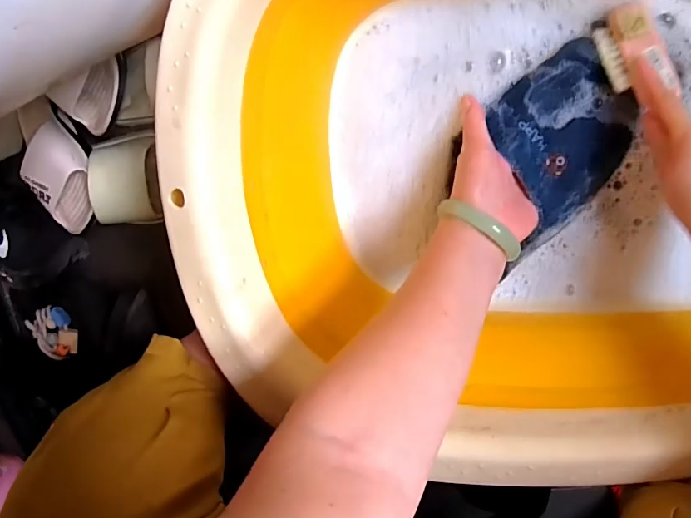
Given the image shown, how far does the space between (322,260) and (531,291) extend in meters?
0.20

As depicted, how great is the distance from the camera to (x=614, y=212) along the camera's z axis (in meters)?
0.43

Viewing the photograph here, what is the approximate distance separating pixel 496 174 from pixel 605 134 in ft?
0.38

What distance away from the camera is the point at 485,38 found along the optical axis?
1.337 feet

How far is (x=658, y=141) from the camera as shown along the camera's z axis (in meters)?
0.34

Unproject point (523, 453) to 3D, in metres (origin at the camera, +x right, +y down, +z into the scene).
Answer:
(0.129, 0.149, 0.351)

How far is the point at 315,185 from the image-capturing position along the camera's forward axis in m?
0.47

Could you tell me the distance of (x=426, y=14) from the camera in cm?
41.3

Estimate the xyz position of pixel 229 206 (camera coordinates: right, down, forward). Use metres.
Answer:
(-0.089, -0.039, 0.382)

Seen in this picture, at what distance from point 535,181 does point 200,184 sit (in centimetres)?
27.5

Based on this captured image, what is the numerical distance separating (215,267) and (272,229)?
0.07m

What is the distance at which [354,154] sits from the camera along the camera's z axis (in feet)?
1.54

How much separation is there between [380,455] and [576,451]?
0.576ft

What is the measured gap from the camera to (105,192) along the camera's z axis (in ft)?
1.83

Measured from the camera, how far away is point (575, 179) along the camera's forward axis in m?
0.41

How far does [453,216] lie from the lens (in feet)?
1.29

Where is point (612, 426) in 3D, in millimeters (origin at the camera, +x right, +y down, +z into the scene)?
(203, 135, 345)

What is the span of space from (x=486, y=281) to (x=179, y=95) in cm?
26.1
